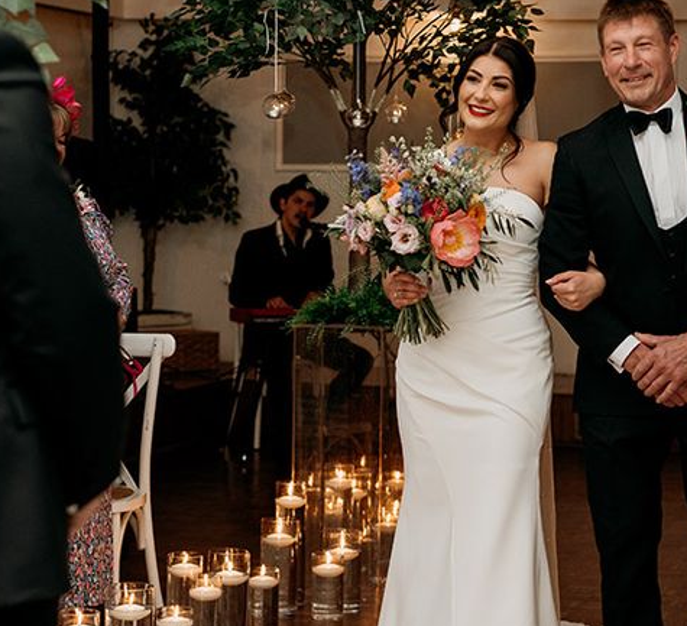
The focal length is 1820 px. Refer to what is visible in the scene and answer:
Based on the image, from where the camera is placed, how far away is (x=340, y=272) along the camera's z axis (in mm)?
14225

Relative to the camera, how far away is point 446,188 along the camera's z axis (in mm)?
5038

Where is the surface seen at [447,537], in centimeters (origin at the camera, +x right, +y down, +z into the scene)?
(30, 64, 518)

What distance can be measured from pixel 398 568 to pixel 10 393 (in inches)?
121

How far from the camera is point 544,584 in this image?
518 centimetres

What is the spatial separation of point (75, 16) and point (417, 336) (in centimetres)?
904

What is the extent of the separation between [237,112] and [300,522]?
7908 mm

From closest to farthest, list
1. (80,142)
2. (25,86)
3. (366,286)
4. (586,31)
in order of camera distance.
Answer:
(25,86)
(366,286)
(80,142)
(586,31)

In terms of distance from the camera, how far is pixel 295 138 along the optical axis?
48.0 ft

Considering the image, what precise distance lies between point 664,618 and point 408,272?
241cm

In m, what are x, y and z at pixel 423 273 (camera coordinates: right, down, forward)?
(0.23, -0.11, 5.14)

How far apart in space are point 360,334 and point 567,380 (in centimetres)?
657

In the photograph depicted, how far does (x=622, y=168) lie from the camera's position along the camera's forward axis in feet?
16.0

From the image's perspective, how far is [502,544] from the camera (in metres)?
5.07

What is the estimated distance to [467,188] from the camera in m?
5.03

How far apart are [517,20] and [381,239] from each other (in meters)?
2.76

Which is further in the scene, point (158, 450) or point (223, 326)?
point (223, 326)

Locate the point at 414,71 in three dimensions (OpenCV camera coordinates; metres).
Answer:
(0.31, -1.06, 7.97)

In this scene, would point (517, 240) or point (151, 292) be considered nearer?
point (517, 240)

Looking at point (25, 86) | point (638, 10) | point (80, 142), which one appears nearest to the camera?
point (25, 86)

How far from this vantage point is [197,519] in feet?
30.4

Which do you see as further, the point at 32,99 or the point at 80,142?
the point at 80,142

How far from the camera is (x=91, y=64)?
548 inches
